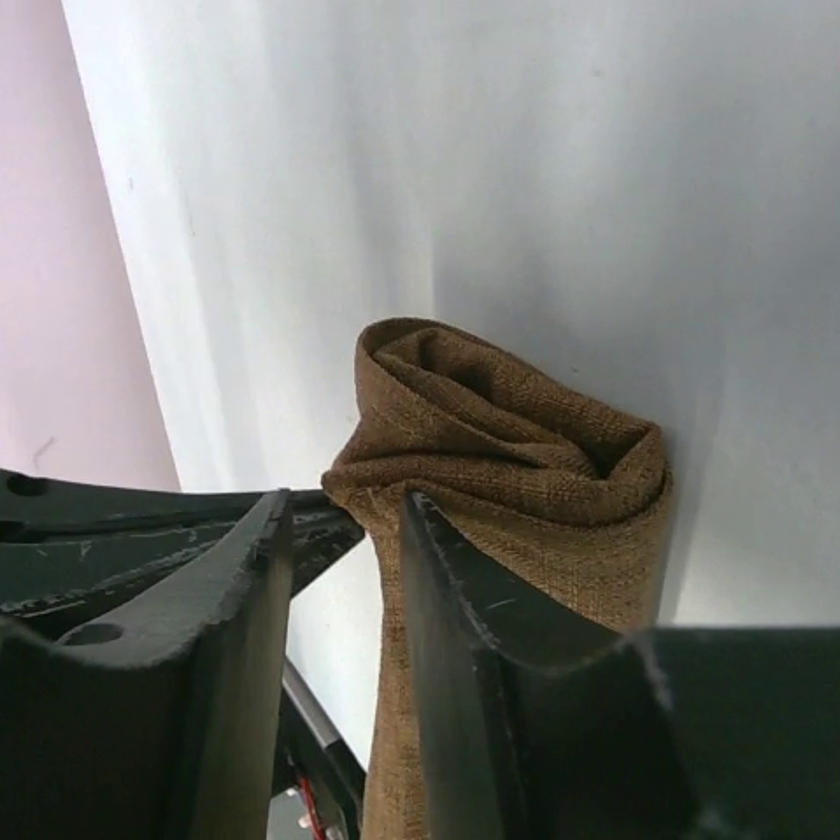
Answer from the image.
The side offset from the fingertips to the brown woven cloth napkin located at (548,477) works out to 4.1 cm right.
